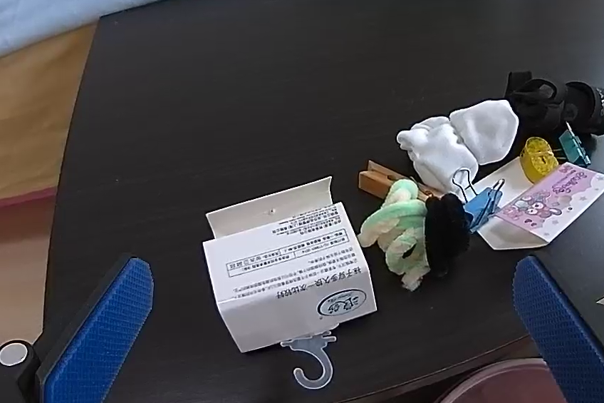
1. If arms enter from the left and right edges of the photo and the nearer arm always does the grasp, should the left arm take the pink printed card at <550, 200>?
no
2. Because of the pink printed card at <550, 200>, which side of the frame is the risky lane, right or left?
right
